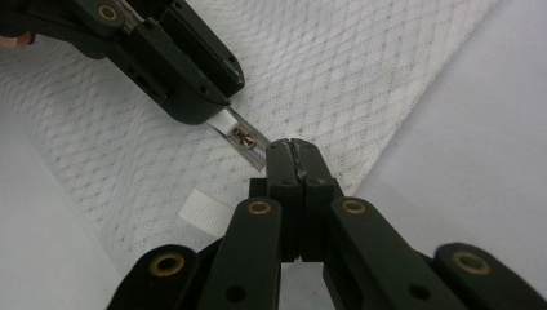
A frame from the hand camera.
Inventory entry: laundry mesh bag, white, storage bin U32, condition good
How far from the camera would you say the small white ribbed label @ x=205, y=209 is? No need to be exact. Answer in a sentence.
The distance from the camera to the small white ribbed label @ x=205, y=209 is 11 centimeters.

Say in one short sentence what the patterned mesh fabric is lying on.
The mesh fabric is lying on a plain white surface.

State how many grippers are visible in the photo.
Two grippers

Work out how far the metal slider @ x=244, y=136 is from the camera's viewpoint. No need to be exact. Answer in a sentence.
Relative to the camera, the metal slider @ x=244, y=136 sits at a depth of 12 centimeters.

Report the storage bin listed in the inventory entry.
Bin U32

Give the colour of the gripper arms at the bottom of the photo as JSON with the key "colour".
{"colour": "black"}

